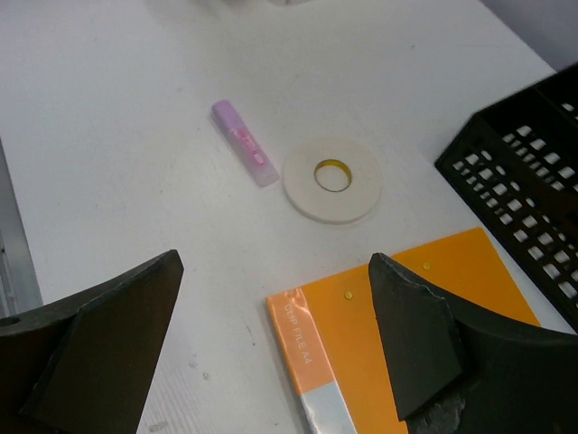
How far should the hand move laterally to line up with the pink marker, in m? Leave out the unit. Count right as positive.
-0.045

Figure out the distance from the fingertips to the tape roll. In m, please. Leave out the unit.
0.257

hmm, the orange folder... left of my hand or right?
right

Find the depth of the orange folder. In m, please. Leave out the unit.
0.317

